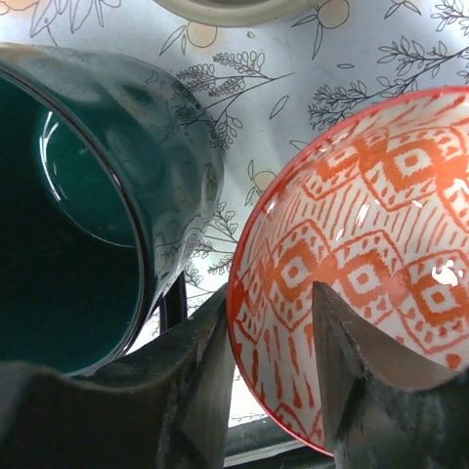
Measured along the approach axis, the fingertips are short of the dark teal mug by 51 millimeters.
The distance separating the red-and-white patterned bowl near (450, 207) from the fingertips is 67 millimeters.
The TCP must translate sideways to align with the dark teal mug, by 97 millimeters left.
